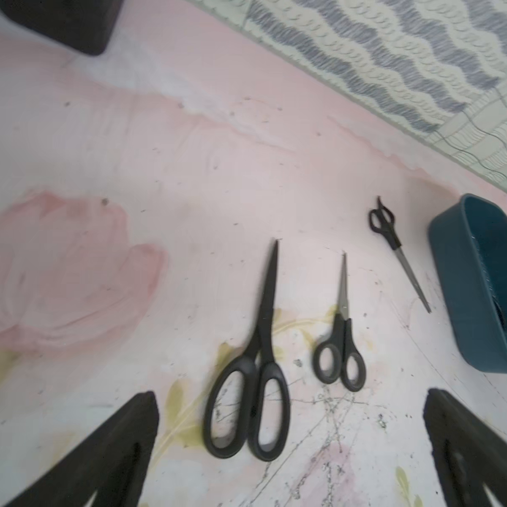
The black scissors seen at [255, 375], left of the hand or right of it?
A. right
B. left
B
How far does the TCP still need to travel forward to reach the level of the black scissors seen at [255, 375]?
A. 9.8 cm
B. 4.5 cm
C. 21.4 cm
A
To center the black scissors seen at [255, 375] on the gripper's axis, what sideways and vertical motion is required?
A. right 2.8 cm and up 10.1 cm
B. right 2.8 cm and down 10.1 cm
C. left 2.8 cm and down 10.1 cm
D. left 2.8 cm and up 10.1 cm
C
